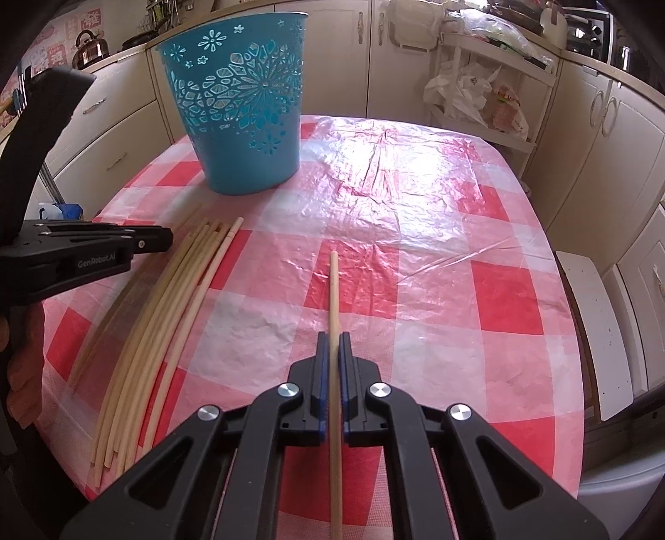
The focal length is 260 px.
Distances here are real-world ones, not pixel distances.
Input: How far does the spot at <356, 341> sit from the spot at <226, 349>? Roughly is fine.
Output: 7 centimetres.
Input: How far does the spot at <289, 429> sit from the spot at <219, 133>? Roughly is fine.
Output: 20 centimetres.
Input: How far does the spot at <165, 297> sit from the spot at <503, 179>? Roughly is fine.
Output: 36 centimetres.
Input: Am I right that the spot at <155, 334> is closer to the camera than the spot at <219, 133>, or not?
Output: Yes.
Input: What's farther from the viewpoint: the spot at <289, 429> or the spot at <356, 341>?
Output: The spot at <356, 341>.
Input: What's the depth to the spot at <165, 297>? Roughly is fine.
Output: 15 centimetres.
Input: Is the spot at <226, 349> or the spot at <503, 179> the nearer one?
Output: The spot at <226, 349>.
